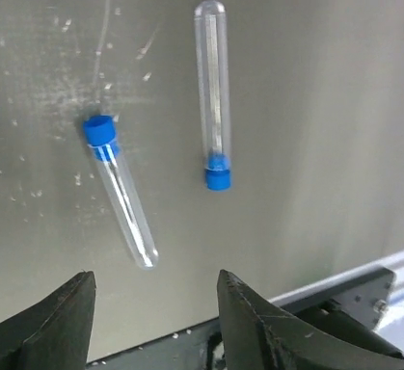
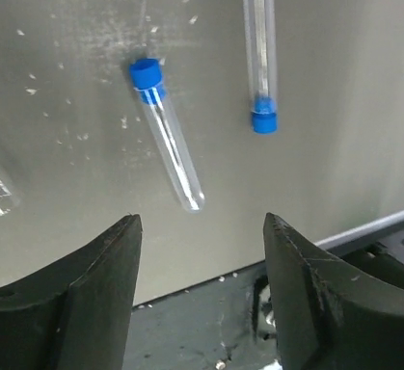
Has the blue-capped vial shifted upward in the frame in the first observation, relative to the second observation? No
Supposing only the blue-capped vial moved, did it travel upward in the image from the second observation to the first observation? No
